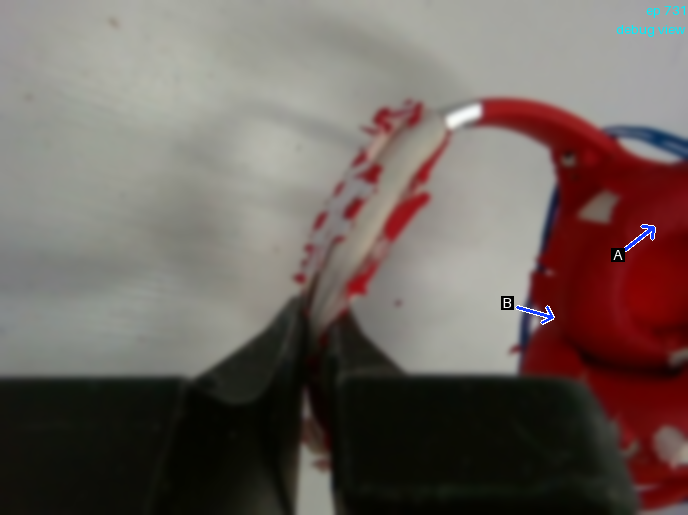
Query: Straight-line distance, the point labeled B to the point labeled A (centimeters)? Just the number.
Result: 4.9
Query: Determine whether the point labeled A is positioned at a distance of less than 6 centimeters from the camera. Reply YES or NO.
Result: NO.
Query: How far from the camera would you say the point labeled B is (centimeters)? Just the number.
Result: 17.0
